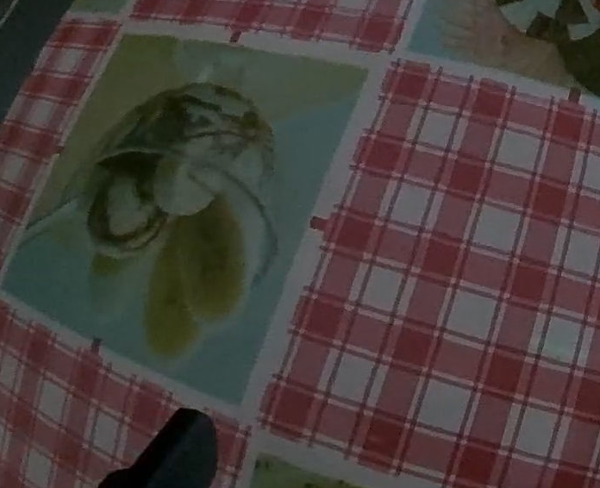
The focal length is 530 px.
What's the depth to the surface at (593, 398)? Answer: About 12.3 cm.
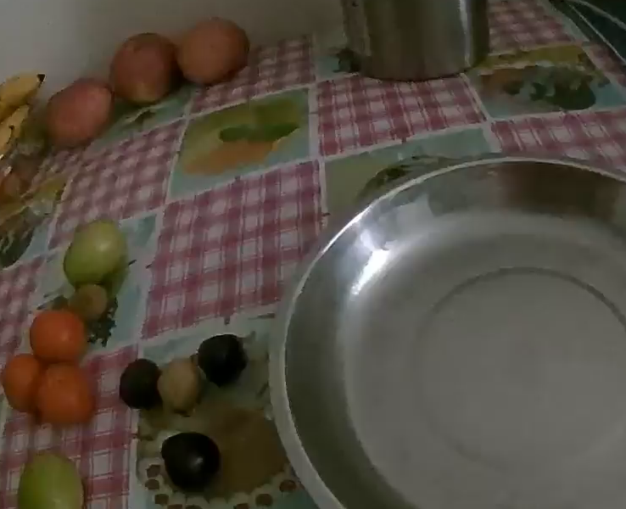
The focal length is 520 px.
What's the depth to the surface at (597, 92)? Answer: About 35.7 cm.
